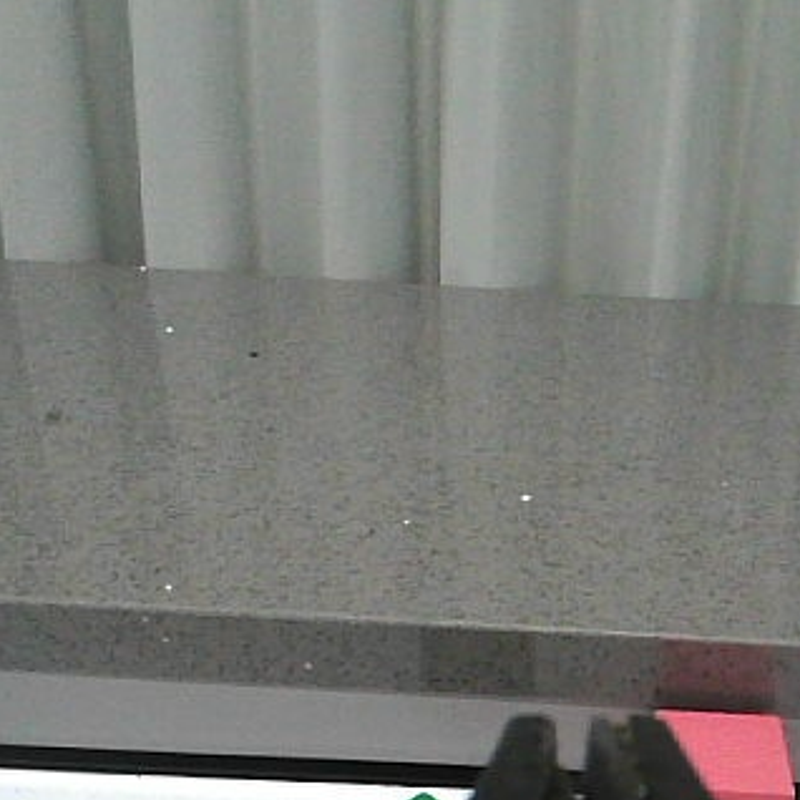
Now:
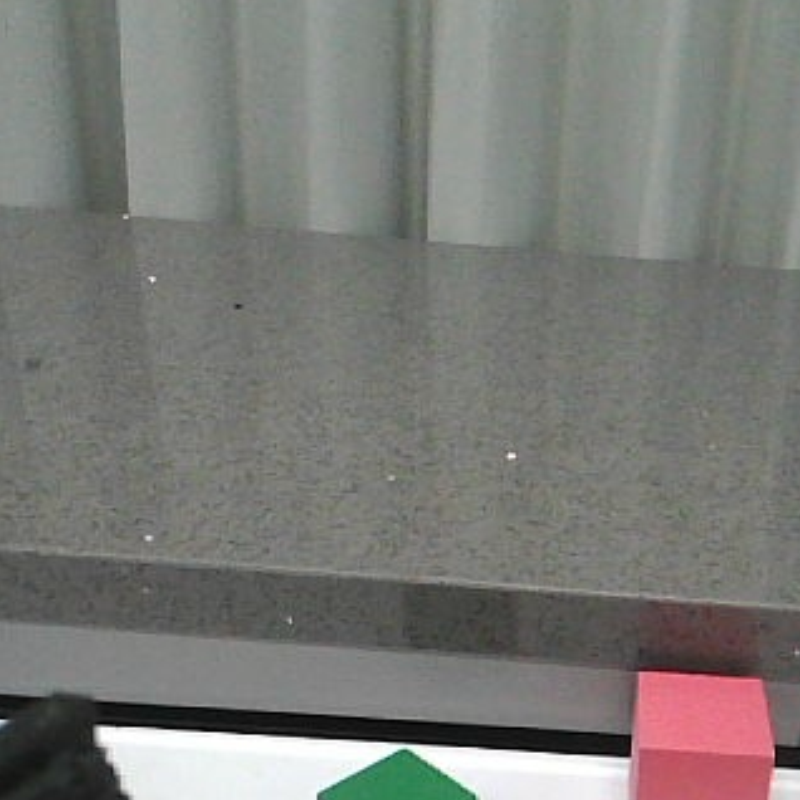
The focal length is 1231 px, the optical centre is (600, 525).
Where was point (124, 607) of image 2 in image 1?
[146, 656]
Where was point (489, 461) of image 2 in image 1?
[504, 503]
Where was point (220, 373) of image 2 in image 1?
[237, 422]
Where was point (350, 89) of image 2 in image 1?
[362, 139]
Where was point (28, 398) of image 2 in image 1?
[50, 451]
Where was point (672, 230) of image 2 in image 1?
[682, 267]
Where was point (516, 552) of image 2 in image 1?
[533, 593]
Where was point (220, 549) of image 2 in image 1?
[239, 597]
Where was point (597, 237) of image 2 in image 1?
[607, 278]
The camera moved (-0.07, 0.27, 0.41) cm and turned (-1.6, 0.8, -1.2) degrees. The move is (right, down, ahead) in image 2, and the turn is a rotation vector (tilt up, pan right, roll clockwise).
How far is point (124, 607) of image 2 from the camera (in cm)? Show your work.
Match in image 1: (146, 656)
Lens distortion: small
Corrected for the turn = (146, 656) rotated by (1.6, -0.8, 1.2) degrees = (125, 612)
Disparity in y = 612 - 607 = 5 px, too small to triangulate
Depth ≈ 59.0 cm
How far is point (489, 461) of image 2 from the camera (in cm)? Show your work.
Match in image 1: (504, 503)
Lens distortion: small
Corrected for the turn = (504, 503) rotated by (1.6, -0.8, 1.2) degrees = (487, 466)
Disparity in y = 466 - 461 = 5 px, too small to triangulate
Depth ≈ 70.2 cm
